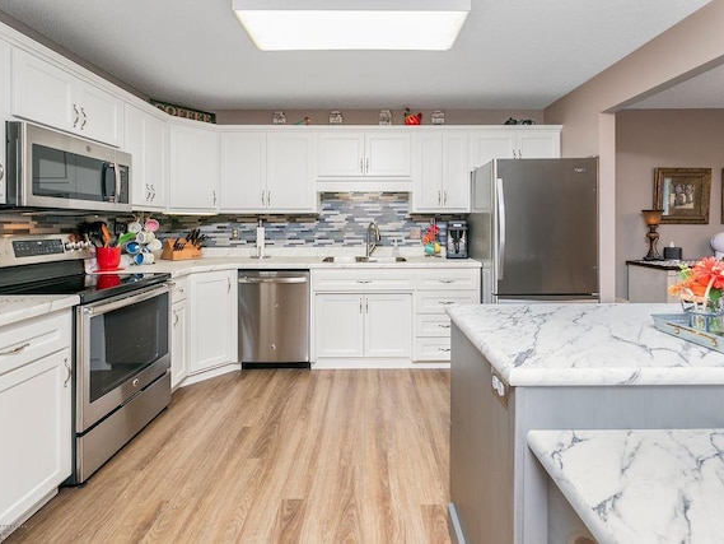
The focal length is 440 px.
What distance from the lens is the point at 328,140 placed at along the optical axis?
4150 mm

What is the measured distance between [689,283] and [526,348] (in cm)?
55

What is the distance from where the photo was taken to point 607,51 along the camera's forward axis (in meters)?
3.07

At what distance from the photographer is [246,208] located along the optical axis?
4.17 meters

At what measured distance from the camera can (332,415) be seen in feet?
9.52

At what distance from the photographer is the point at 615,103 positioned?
3328mm

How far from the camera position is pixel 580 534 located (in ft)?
2.85

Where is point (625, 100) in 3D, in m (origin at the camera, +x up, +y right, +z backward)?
(1.25, 1.91, -3.22)

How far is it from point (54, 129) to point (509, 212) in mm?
3082

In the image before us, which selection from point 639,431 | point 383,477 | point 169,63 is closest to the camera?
point 639,431

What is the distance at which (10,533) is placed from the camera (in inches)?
68.7

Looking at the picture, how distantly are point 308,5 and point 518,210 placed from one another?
2157 millimetres

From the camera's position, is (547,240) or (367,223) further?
(367,223)

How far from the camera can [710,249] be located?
15.3ft

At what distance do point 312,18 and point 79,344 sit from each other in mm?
1972

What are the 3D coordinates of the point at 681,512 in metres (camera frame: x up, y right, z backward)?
(-0.35, 0.46, -0.64)

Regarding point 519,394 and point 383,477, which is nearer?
point 519,394

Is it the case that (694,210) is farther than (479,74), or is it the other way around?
(694,210)

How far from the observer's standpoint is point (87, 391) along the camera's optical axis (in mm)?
2067

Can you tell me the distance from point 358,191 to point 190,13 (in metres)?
2.15

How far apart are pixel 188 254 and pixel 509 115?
11.3 ft

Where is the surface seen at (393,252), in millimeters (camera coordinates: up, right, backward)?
(192, 322, -4467)

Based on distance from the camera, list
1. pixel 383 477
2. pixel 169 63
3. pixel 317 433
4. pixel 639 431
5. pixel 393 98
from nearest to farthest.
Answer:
pixel 639 431 < pixel 383 477 < pixel 317 433 < pixel 169 63 < pixel 393 98
